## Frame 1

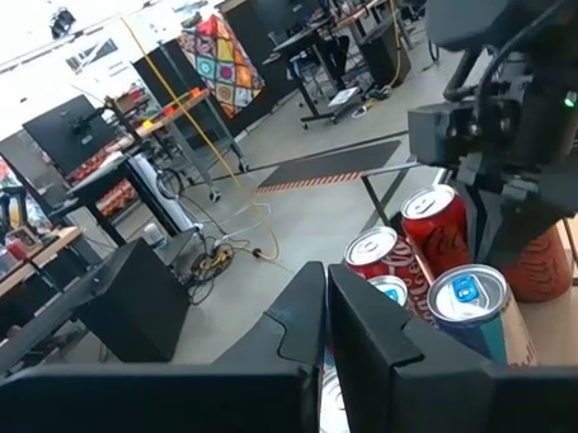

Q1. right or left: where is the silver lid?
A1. right

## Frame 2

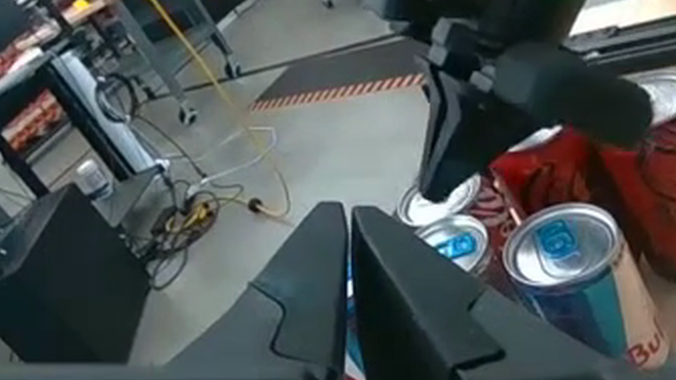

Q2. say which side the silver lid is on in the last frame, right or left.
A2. right

